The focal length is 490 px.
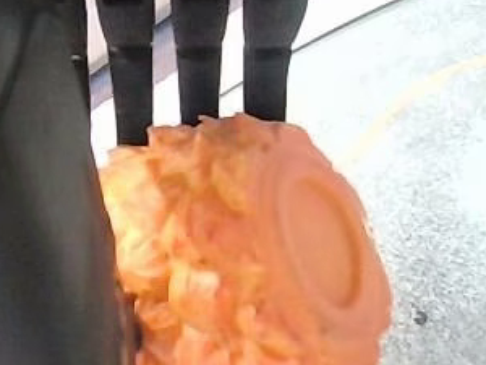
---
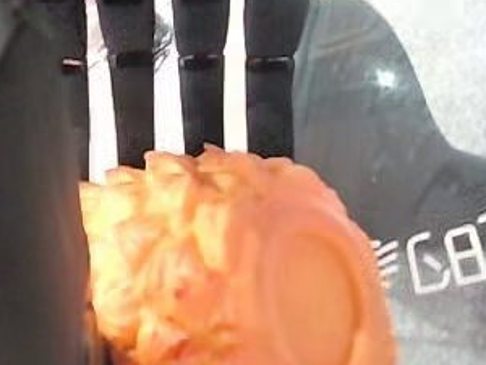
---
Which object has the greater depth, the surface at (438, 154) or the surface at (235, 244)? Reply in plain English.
When the surface at (438, 154) and the surface at (235, 244) are compared by camera distance, the farther is the surface at (438, 154).
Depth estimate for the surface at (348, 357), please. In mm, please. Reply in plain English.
The surface at (348, 357) appears at a camera distance of 109 millimetres.
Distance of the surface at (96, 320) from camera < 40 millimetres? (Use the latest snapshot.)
no
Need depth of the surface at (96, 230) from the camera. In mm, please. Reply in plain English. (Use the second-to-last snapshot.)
Relative to the camera, the surface at (96, 230) sits at a depth of 73 millimetres.
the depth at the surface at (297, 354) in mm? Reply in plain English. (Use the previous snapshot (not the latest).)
The surface at (297, 354) appears at a camera distance of 111 millimetres.
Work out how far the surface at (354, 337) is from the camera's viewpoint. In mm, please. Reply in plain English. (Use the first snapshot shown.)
The surface at (354, 337) lies at roughly 122 millimetres from the camera.
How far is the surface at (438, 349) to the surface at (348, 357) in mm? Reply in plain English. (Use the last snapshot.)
The surface at (438, 349) and the surface at (348, 357) sit about 103 millimetres from each other.
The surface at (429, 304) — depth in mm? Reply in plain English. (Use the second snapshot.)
The surface at (429, 304) lies at roughly 205 millimetres from the camera.
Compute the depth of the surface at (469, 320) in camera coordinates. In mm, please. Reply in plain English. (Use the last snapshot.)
The camera depth at the surface at (469, 320) is 193 millimetres.
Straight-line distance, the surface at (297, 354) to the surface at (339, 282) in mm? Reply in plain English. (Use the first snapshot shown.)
Between the surface at (297, 354) and the surface at (339, 282), the distance is 21 millimetres.
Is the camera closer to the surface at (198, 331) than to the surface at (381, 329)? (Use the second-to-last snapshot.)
yes
